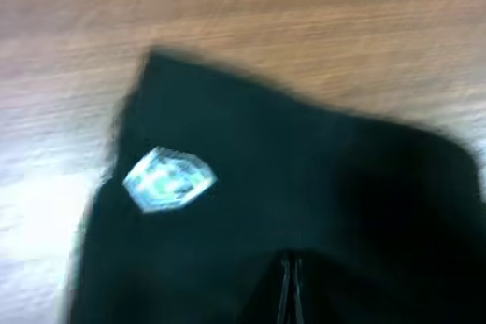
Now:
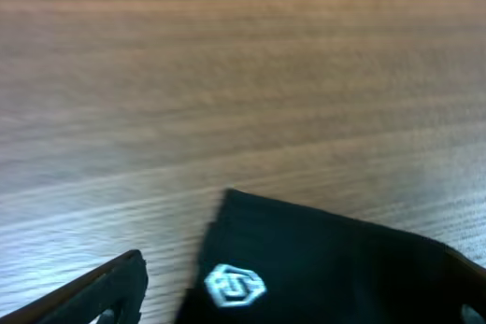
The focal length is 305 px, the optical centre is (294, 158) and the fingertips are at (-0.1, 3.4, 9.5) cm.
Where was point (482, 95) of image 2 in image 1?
out of view
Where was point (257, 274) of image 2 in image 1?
[201, 159]
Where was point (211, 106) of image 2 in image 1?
out of view
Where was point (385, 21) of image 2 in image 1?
out of view
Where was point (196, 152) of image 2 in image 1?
[123, 11]
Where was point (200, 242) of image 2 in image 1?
[122, 124]
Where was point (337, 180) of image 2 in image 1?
[314, 59]
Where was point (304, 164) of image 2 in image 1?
[269, 36]
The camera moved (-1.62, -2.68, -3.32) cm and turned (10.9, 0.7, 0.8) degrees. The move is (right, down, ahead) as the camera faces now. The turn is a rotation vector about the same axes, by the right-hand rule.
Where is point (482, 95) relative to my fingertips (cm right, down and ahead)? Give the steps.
Same point in image 1: out of view, so can't triangulate
Depth ≈ 18.8 cm
Right of the camera ≈ 11.8 cm
Down from the camera ≈ -3.9 cm
Offset = (right, down, depth) − fingertips = (11.8, -3.9, 18.8) − (-0.1, 3.4, 9.5) = (11.9, -7.3, 9.3) cm
Between the fingers? no
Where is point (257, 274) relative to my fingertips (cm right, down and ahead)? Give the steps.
Same point in image 1: (201, 159)
Lens distortion: small
Without the rotation = (201, 159) rotated by (-10.9, -0.7, -0.8) degrees = (195, 219)
Shift in x = 195 − 257 = -62 px
Pixels from centre = 195 − 294 = -99 px
Depth = (focal length × move right − pixels from centre × move ahead) / shift = (305 × (-1.62) − (-99) × (-3.32)) / (-62) = (-494.1 − 328.68) / (-62) = -822.78 / (-62) = 13.3 cm
Right of the camera = (x − centre x) × depth / focal length = (257 − 294) × 13.3 / 305 = -1.6 cm
Down from the camera = (y − centre y) × depth / focal length = (274 − 158) × 13.3 / 305 = 5.1 cm
Offset = (right, down, depth) − fingertips = (-1.6, 5.1, 13.3) − (-0.1, 3.4, 9.5) = (-1.5, 1.7, 3.8) cm
Between the fingers? no
